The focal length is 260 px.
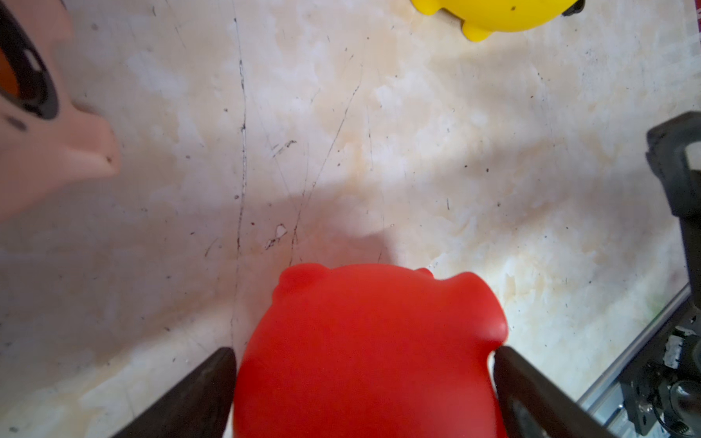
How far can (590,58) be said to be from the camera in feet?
0.831

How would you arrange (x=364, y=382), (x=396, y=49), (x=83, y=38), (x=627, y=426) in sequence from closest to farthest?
1. (x=364, y=382)
2. (x=83, y=38)
3. (x=396, y=49)
4. (x=627, y=426)

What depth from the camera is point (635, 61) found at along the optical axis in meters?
0.283

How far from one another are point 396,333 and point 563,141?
26.5cm

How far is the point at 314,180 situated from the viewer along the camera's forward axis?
0.524 ft

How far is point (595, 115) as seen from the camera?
25.6 cm

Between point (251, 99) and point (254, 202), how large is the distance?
53 mm

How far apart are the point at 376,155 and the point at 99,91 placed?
14.2cm

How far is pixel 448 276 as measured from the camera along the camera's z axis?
19.5cm

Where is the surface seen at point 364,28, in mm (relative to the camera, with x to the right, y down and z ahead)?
(10, -116, 169)

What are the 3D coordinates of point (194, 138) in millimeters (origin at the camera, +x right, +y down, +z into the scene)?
(-79, -39, 138)

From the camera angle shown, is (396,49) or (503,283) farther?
(503,283)

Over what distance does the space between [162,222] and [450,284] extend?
0.446 feet

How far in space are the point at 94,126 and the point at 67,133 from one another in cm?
1.4

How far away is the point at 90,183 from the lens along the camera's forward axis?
4.92 inches

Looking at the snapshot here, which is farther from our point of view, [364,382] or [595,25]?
[595,25]

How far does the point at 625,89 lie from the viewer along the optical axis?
0.276m

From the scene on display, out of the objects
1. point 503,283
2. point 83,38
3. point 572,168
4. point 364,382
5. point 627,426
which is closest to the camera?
point 364,382

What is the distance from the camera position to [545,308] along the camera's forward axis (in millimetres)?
233

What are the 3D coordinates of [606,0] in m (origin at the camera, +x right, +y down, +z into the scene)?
(0.274, -0.219, 0.264)

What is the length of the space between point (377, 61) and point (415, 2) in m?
0.052

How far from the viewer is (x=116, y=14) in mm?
126

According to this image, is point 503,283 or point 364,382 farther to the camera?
point 503,283
